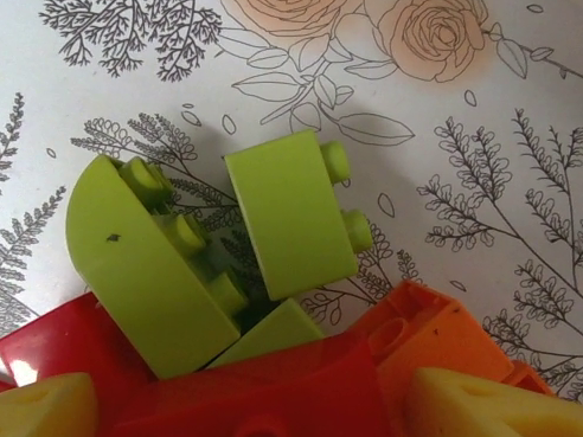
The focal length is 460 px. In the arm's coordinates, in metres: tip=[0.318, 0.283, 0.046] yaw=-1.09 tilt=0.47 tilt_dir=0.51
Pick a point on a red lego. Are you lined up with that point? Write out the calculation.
Red lego: pixel (256, 418)
Where the gripper would land: (253, 392)
Gap right in the picture ≈ 0.000 m
Gap up in the picture ≈ 0.002 m
Picture right, in the arm's axes = (cos(yaw), sin(yaw)) = (cos(-1.09), sin(-1.09)) = (0.462, -0.887)
Picture up, in the arm's axes = (-sin(yaw), cos(yaw)) = (0.887, 0.462)
Move = gap right × picture right + gap up × picture up = 0.000 × (0.462, -0.887) + 0.002 × (0.887, 0.462) = (0.002, 0.001) m
Goal = tip + move = (0.318, 0.283) + (0.002, 0.001) = (0.320, 0.284) m
Length of the move = √(0.002² + 0.001²) = 0.002 m
Lined up (within 0.02 m)? 0.002 < 0.02, so yes
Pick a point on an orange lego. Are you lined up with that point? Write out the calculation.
Orange lego: pixel (446, 341)
Where the gripper would land: (253, 392)
Gap right in the picture ≈ 0.039 m
Gap up in the picture ≈ 0.009 m
Picture right, in the arm's axes = (cos(yaw), sin(yaw)) = (cos(-1.09), sin(-1.09)) = (0.462, -0.887)
Picture up, in the arm's axes = (-sin(yaw), cos(yaw)) = (0.887, 0.462)
Move = gap right × picture right + gap up × picture up = 0.039 × (0.462, -0.887) + 0.009 × (0.887, 0.462) = (0.026, -0.030) m
Goal = tip + move = (0.318, 0.283) + (0.026, -0.030) = (0.344, 0.253) m
Length of the move = √(0.026² + (-0.030)²) = 0.040 m
Lined up (within 0.02 m)? 0.040 ≥ 0.02, so no
